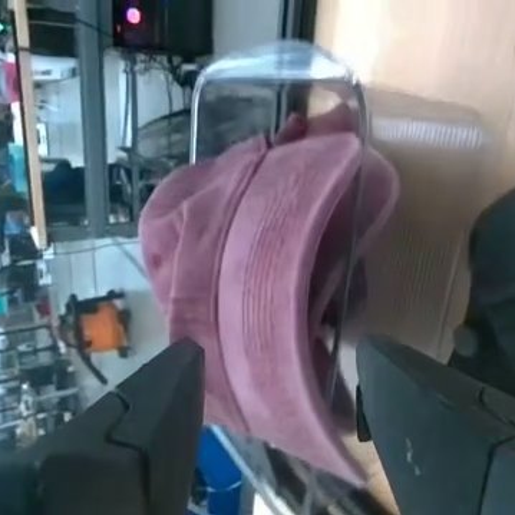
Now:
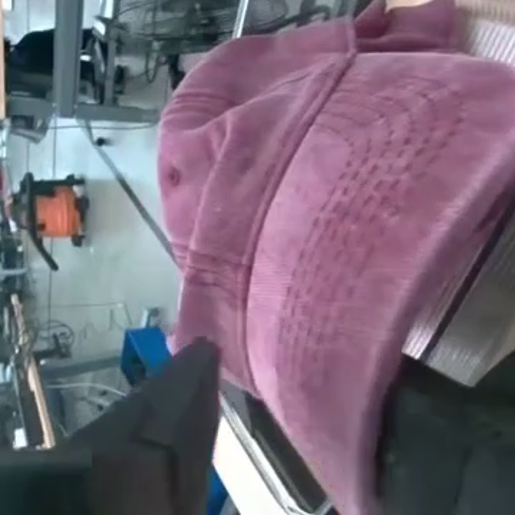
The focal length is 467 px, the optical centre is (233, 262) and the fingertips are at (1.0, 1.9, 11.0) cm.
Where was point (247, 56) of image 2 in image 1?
[197, 172]
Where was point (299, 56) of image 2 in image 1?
[230, 162]
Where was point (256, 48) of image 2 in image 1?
[203, 167]
